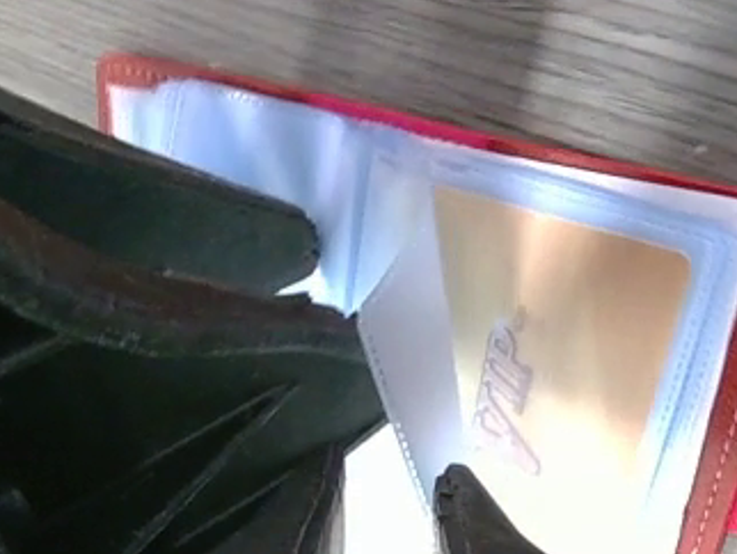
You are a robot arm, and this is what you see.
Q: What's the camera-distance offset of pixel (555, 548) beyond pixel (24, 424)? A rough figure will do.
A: around 8 centimeters
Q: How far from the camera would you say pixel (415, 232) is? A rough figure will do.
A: around 18 centimeters
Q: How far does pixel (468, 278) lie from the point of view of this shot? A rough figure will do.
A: around 17 centimeters
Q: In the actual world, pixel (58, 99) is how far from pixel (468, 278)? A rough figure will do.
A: around 12 centimeters
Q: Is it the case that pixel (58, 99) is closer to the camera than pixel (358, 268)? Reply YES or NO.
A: NO
